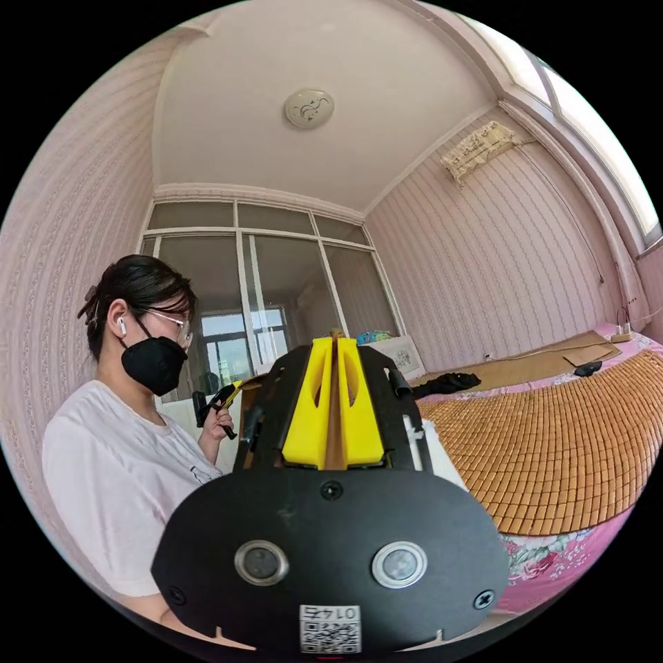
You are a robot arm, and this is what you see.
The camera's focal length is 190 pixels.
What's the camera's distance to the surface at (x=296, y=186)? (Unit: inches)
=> 68.8 inches
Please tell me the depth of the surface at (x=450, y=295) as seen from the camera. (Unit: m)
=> 1.859 metres
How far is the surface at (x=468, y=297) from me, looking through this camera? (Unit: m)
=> 1.690 metres
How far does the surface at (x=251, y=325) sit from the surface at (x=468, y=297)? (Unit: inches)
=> 83.5 inches
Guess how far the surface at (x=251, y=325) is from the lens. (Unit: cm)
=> 153.1 centimetres
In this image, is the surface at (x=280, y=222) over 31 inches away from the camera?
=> Yep
